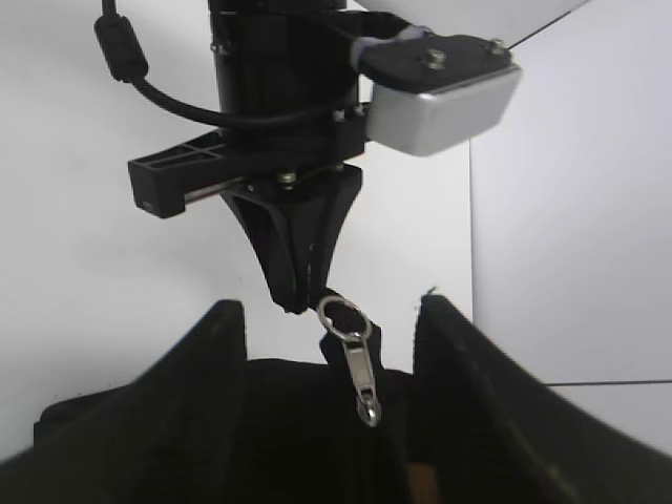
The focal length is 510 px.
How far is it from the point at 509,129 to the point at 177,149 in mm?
536

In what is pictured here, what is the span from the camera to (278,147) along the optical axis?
0.20 meters

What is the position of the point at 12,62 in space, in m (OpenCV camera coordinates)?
(-0.210, -0.110, 0.334)

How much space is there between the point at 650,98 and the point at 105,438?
596 mm

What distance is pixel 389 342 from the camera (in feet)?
1.56

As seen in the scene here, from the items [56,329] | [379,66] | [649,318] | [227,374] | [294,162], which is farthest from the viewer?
[649,318]

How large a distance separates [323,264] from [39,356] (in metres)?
0.18

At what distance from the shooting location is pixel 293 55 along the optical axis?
18.1cm

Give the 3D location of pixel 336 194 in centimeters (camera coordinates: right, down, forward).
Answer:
(-0.1, -1.7, 22.5)

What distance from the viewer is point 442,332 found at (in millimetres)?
99

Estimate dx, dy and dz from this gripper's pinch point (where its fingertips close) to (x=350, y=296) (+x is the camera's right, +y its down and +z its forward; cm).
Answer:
(1.2, 3.2, 34.1)

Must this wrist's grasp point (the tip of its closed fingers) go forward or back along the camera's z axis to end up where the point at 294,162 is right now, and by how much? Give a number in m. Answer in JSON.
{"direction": "forward", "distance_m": 0.080}

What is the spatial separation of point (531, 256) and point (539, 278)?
0.03 metres

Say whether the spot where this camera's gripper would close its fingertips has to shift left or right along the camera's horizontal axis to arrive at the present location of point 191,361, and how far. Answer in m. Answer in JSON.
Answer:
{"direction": "left", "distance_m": 0.024}

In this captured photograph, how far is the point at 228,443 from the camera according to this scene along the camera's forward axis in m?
0.10

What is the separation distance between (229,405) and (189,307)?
268 millimetres

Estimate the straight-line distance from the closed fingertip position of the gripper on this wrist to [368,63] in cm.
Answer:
8.5

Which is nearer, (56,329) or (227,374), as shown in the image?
(227,374)

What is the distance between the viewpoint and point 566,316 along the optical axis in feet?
1.78

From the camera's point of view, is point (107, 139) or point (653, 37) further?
point (653, 37)

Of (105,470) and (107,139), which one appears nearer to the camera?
(105,470)

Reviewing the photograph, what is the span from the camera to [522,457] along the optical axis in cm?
6.4

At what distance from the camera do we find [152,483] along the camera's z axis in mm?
60

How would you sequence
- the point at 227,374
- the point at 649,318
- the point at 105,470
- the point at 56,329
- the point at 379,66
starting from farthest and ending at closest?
the point at 649,318
the point at 56,329
the point at 379,66
the point at 227,374
the point at 105,470

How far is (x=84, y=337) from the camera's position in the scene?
316 mm

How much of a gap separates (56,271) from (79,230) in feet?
0.10

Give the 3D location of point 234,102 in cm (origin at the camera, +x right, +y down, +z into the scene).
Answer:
(-3.9, -4.9, 19.6)
